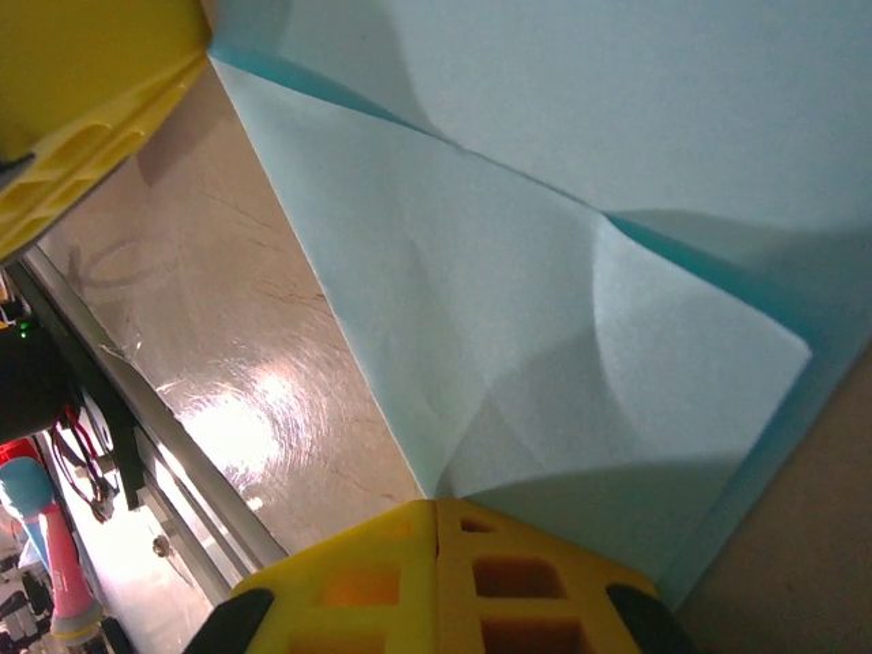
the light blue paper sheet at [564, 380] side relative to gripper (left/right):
right
